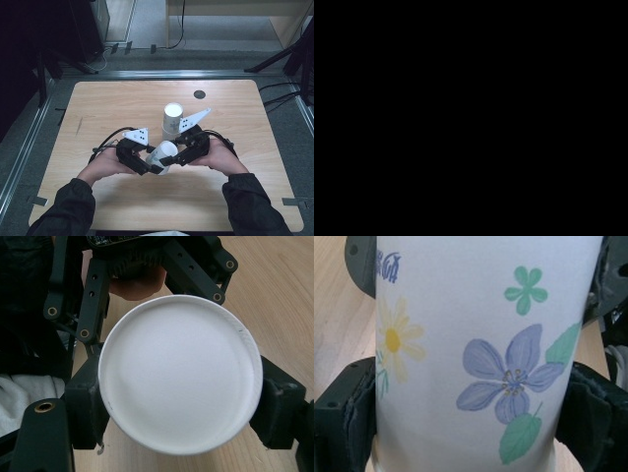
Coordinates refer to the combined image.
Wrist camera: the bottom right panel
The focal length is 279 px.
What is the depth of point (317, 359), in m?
0.21
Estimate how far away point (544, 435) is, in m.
0.08
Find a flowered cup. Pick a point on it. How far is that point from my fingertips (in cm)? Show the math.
Where the fingertips would meet: at (459, 391), depth ≈ 11.4 cm
Flowered cup: at (472, 378), depth ≈ 6.4 cm
Forward = object depth - fingertip depth = 6.4 - 11.4 = -5.0 cm
Right of the fingertips ≈ -0.1 cm
Down from the fingertips ≈ -0.6 cm
Distance = √(forward² + right² + down²) = √((-5.0)² + (-0.1)² + (-0.6)²) = 5.0 cm
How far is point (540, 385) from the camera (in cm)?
6.8
